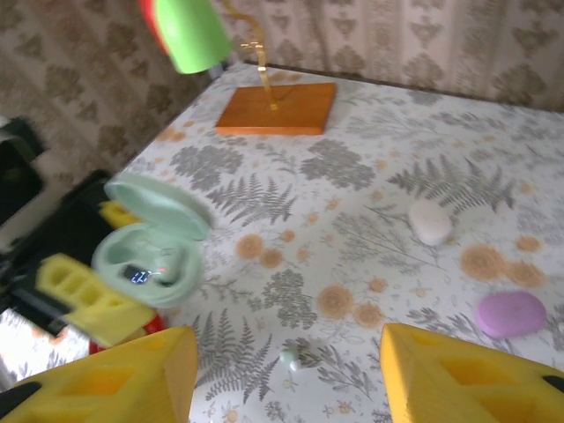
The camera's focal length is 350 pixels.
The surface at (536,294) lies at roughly 0.355m from the camera.
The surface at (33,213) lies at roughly 0.198m from the camera.
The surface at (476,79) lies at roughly 0.531m from the camera.
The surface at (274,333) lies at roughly 0.406m from the camera.
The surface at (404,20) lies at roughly 0.529m from the camera.
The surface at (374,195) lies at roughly 0.484m from the camera.
